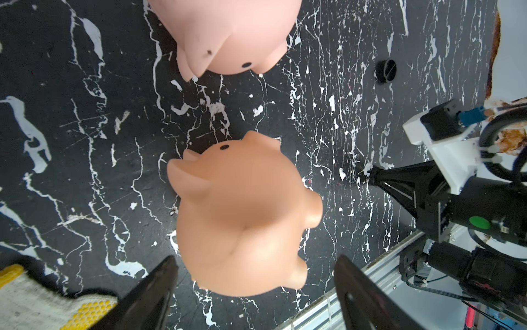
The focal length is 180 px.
Query: The tan-pink bank at column 249, row 208 width? Reply in plain English.
Result: Around 4.1 inches across.
Query: How far away does the tan-pink bank at column 249, row 208 sit from the point where this was shot? Reply in plain English.
Result: 4.4 inches, roughly.
